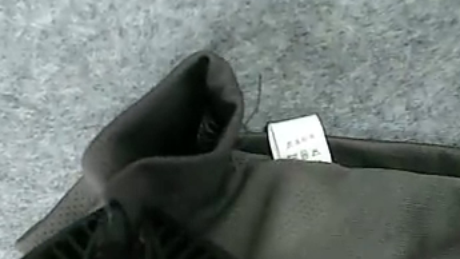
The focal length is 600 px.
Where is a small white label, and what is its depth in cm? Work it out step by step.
Pixel: (298, 139)
Edges: (269, 148), (325, 138)
Span in the image = √((325 − 269)² + (148 − 138)²) = 57 px
True span ≈ 1.6 cm
Distance = focal length × true span / span in the image = 600 × 1.6 / 57 = 16.8 cm
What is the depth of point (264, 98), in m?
0.157
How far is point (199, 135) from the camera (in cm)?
15.5
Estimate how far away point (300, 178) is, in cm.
16.2
